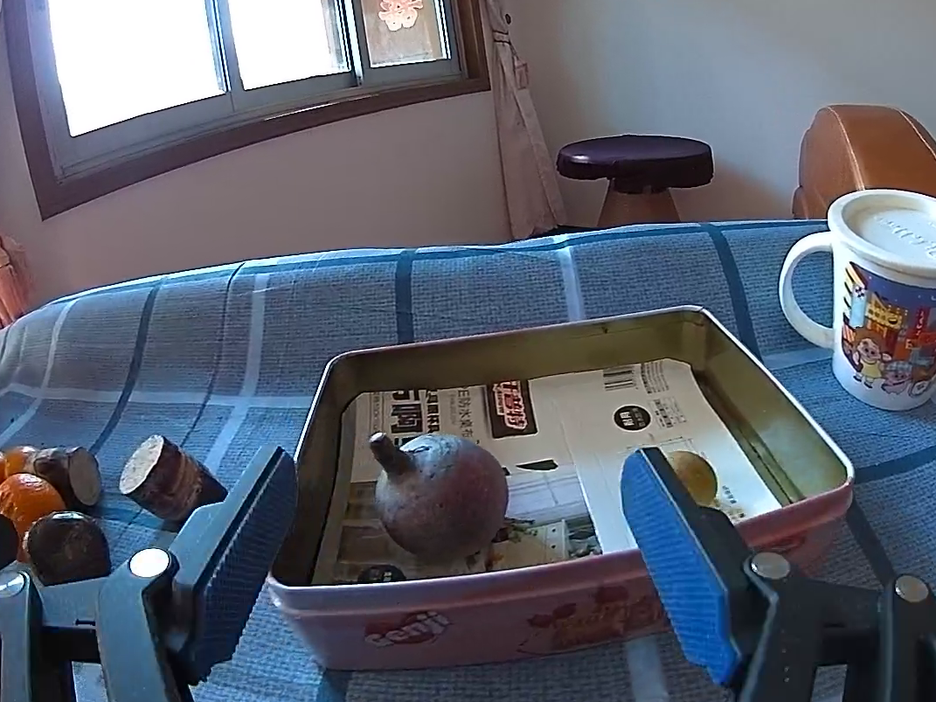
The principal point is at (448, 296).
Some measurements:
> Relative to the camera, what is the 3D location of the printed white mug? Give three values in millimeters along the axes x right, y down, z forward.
(222, -27, 192)
